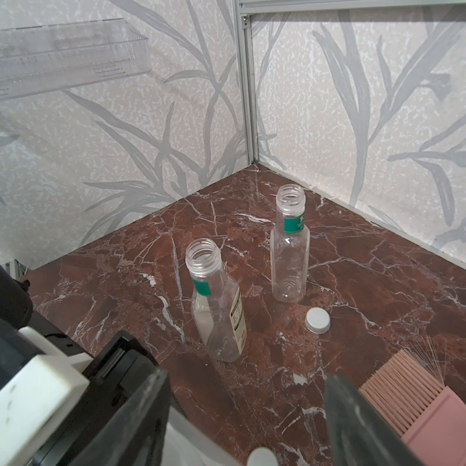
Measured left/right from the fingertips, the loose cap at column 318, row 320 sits 11.7cm to the right.
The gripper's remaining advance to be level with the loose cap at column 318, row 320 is 26.7cm.
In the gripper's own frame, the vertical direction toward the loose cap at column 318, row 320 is down.
